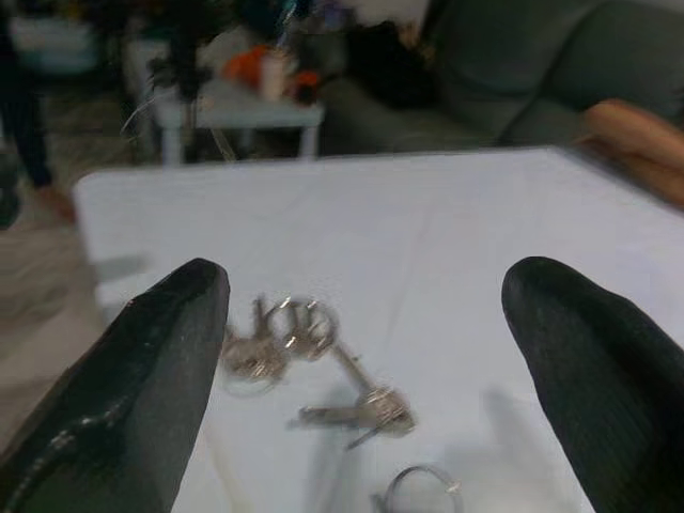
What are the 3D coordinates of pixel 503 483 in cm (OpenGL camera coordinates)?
(7.7, -11.3, -20.8)

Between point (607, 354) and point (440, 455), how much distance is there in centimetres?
16.9

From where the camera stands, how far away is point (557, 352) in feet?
0.265

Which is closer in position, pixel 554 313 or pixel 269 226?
pixel 554 313

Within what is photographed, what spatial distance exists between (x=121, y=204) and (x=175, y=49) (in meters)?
0.716

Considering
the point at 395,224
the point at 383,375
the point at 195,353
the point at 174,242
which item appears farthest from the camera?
the point at 395,224

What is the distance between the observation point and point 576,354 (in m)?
0.075

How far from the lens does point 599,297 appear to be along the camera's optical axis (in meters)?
0.078

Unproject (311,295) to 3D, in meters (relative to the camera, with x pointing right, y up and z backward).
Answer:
(-0.021, -0.030, -0.283)

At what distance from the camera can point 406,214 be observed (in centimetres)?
40.3

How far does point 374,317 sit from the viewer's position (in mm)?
278

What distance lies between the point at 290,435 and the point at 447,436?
0.081m

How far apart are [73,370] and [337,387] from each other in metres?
0.183

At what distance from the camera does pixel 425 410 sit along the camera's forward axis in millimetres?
231

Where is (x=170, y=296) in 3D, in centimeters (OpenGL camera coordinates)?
(-3.1, -0.8, -7.6)

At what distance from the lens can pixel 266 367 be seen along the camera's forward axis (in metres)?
0.232

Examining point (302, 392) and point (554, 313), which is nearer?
point (554, 313)

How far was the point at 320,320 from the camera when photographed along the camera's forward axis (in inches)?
10.46

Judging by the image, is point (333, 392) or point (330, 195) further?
point (330, 195)

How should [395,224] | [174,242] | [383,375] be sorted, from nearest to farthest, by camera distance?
[383,375] → [174,242] → [395,224]

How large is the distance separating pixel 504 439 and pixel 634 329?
0.611 ft

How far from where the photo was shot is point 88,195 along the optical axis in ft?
1.047

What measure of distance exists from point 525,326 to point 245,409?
160mm
